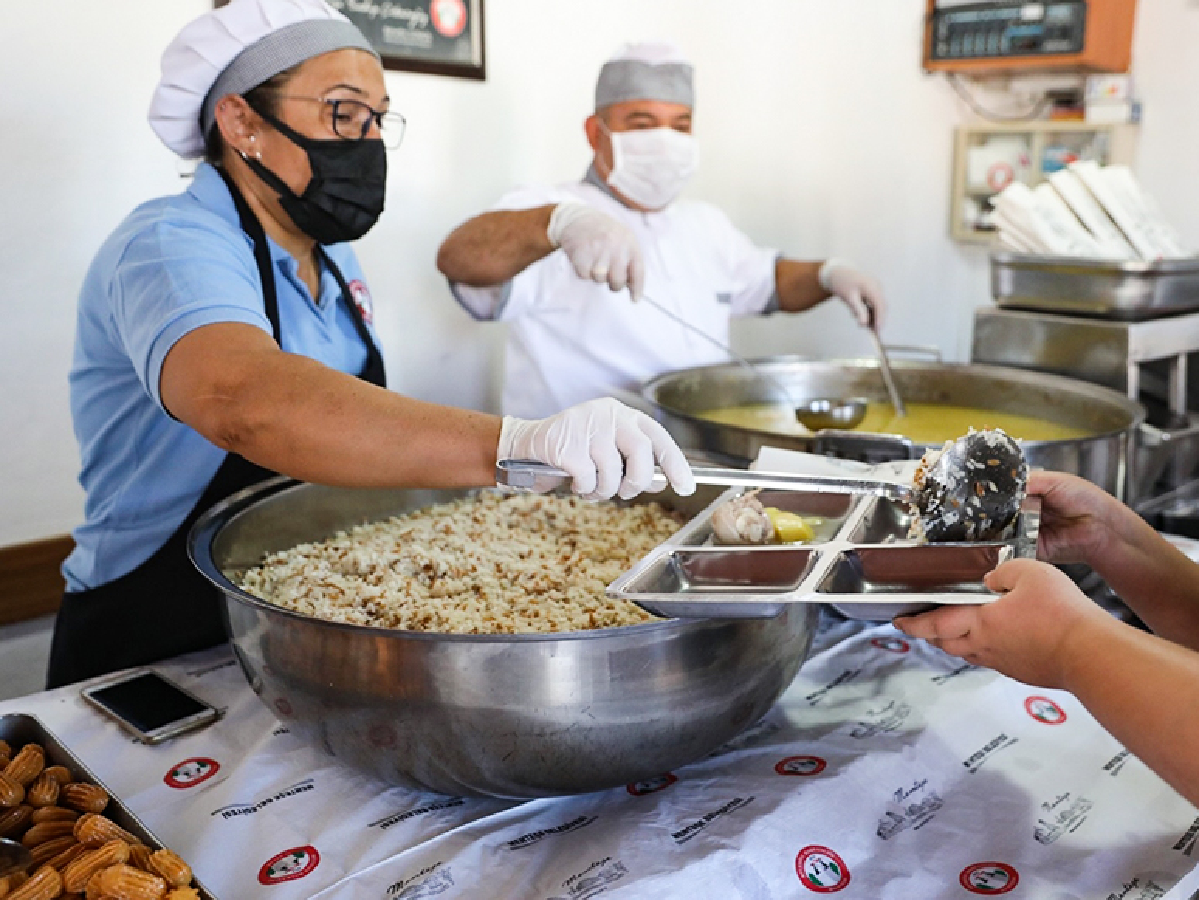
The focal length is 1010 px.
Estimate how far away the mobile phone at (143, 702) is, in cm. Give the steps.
Edges: (81, 692), (221, 714)
Actual size parallel to the image plane ≈ 16.5 cm
Size in pixels = √((221 - 81)² + (714 - 692)²) = 142 px
Distance = focal length × actual size / size in pixels = 1010 × 16.5 / 142 = 117.4 cm
